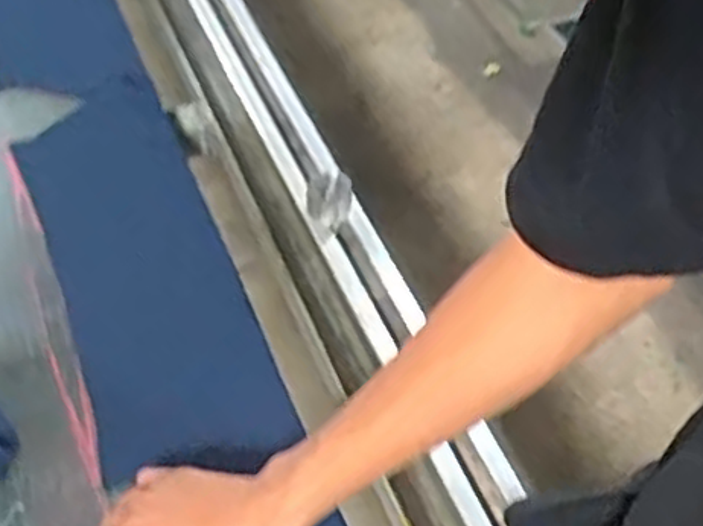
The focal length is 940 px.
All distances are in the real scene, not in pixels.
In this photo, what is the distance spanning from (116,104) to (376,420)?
575 millimetres

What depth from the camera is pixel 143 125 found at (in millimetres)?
1008

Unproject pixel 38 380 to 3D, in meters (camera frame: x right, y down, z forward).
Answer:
(-0.244, 0.093, 0.726)

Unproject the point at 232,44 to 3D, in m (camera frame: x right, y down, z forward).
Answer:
(-0.125, -0.222, 1.025)

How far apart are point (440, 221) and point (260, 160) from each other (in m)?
1.105

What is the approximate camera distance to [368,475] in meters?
0.532

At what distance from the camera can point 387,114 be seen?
2.194m

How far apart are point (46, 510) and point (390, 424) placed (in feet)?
0.949

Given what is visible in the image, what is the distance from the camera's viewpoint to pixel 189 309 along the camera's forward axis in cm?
105.2

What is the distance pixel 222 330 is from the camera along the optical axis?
42.29 inches

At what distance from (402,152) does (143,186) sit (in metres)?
1.152

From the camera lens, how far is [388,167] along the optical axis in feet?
6.894

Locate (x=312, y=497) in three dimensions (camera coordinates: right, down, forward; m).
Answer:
(-0.023, 0.138, 0.536)

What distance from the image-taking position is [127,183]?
3.237ft

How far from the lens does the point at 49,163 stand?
2.995 feet

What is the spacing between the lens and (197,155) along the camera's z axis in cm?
101.0
